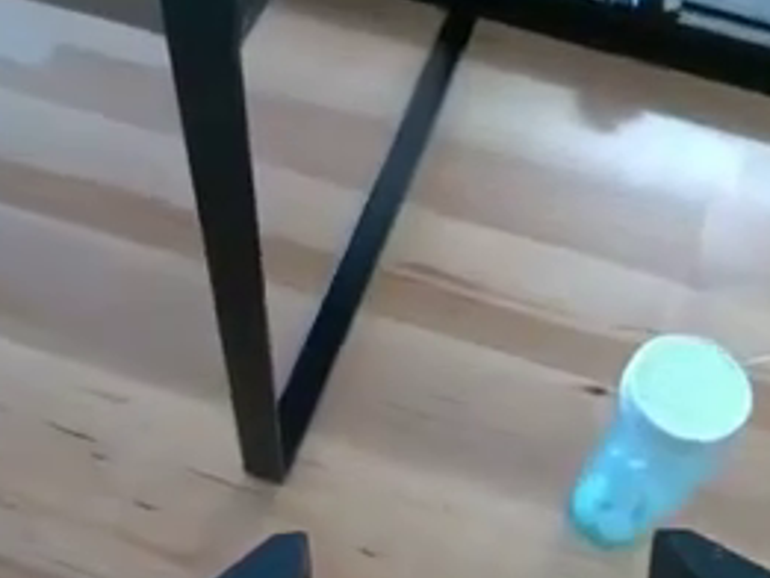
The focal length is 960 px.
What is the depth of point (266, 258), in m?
0.288
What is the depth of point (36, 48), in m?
0.326
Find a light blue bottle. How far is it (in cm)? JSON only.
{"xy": [656, 434], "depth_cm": 19.8}
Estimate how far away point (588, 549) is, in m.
0.248
